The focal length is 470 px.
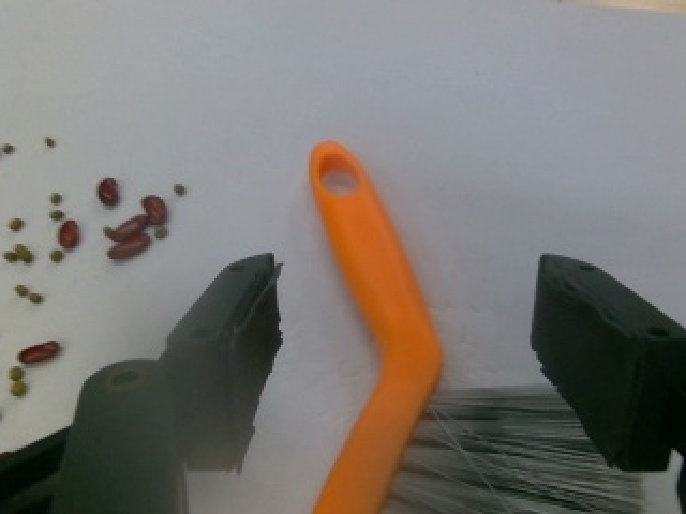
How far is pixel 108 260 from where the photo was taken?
0.644ft

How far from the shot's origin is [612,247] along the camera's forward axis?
171 millimetres

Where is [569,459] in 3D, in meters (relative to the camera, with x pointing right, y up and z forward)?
(0.056, -0.050, 0.112)

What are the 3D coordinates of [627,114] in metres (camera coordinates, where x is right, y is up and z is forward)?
(0.132, 0.066, 0.209)

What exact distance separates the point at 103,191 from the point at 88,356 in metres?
0.081

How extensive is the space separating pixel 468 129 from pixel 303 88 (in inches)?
3.57

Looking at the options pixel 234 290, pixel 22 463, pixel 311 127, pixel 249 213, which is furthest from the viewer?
pixel 311 127

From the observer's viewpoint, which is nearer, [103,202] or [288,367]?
[288,367]

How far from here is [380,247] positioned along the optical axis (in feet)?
0.563

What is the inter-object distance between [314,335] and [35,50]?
0.281 m

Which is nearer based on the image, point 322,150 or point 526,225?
point 526,225

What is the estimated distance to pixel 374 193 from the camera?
0.191m

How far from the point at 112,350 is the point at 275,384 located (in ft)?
0.207

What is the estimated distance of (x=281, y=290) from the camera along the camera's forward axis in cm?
17.7

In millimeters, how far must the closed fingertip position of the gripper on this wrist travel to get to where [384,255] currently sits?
58

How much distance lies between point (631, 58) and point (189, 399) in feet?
0.868

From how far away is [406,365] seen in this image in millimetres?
147

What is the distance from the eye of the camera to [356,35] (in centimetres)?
27.1

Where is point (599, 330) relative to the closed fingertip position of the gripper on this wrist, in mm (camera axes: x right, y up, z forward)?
(27, -6, -39)

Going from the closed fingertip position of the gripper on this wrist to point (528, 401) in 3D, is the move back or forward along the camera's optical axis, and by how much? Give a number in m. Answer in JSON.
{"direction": "forward", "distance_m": 0.029}

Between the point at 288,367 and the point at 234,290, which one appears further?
the point at 288,367

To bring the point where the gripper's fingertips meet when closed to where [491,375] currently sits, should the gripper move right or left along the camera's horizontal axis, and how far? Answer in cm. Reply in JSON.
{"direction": "right", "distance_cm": 3.5}

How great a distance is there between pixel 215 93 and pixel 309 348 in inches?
6.38

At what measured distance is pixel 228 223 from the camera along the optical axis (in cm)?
20.0

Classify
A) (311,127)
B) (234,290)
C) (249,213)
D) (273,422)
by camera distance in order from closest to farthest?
(234,290) < (273,422) < (249,213) < (311,127)

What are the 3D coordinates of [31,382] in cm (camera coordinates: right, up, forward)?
(-11.0, -4.4, 16.8)

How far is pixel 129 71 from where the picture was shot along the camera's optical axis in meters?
0.276
